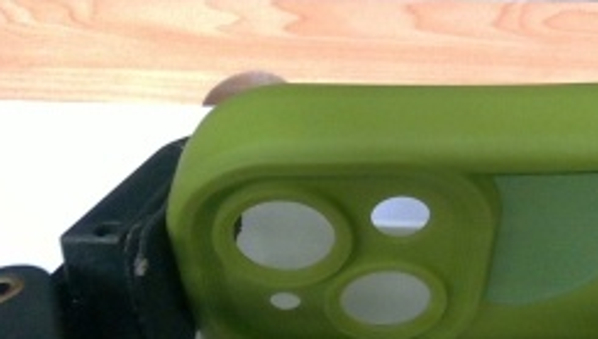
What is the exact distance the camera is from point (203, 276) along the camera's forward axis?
7.8 centimetres

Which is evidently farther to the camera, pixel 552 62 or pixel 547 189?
pixel 552 62

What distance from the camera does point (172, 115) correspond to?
0.866 ft

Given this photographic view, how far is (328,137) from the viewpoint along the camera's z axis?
0.211ft

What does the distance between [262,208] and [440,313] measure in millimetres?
30

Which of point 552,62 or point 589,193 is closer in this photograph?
point 589,193

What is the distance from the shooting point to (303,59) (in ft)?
0.978

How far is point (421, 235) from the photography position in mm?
70

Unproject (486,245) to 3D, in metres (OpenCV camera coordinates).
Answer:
(0.025, 0.010, 0.069)

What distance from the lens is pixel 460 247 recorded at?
0.230 feet

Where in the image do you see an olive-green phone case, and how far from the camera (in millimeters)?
(455, 208), 67 millimeters

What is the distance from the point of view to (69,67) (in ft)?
1.042

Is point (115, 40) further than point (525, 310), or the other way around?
point (115, 40)

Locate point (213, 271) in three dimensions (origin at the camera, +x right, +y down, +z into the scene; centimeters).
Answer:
(-1.1, 1.4, 7.8)

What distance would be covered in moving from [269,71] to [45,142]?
112mm

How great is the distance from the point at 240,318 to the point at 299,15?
0.258 m

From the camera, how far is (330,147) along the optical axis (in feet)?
0.209
